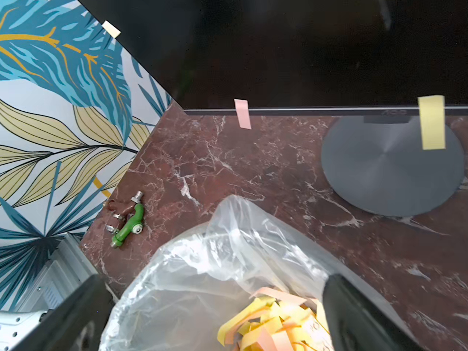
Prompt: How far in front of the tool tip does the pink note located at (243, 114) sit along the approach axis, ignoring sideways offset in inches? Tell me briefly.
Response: Around 12 inches forward.

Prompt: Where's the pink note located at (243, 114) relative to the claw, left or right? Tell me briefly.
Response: Looks like right.

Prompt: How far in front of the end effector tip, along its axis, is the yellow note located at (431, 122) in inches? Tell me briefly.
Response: The yellow note located at (431, 122): 7 inches.

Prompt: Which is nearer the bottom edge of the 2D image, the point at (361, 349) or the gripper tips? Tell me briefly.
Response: The point at (361, 349) is nearer the bottom of the 2D image than the gripper tips.

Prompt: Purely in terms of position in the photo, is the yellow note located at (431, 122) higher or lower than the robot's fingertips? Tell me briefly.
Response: In the photo, the yellow note located at (431, 122) appears higher than the robot's fingertips.

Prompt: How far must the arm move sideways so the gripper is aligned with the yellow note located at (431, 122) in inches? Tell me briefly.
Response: Maybe 9 inches right.

